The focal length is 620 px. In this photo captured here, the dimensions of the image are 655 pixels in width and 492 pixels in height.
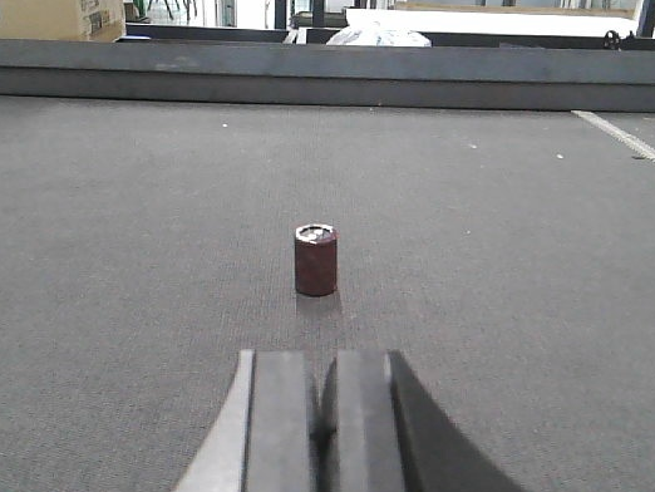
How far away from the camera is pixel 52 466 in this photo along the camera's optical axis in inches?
11.49

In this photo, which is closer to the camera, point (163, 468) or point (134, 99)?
point (163, 468)

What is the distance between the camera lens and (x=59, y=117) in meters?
0.803

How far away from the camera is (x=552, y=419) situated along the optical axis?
1.116 ft

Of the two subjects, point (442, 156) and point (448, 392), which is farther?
point (442, 156)

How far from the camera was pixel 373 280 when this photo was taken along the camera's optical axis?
46.3 cm

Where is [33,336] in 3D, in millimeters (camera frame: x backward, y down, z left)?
(-379, 55, 179)

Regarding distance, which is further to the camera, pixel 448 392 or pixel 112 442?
pixel 448 392

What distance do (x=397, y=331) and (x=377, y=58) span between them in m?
0.581

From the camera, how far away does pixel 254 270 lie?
1.519 ft

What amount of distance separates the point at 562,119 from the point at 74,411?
75.8cm

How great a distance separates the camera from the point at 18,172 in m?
0.619

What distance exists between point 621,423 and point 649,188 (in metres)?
0.379

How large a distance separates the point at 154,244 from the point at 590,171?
1.552 ft

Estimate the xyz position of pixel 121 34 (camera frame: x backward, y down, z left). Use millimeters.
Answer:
(-1152, -396, 385)

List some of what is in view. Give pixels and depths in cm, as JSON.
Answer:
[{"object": "cylindrical capacitor", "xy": [314, 260], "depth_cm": 42.2}, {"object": "dark tabletop", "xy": [107, 262], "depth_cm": 46.4}]

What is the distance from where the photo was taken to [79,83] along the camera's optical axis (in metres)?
0.902

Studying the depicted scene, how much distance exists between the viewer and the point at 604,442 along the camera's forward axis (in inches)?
12.89
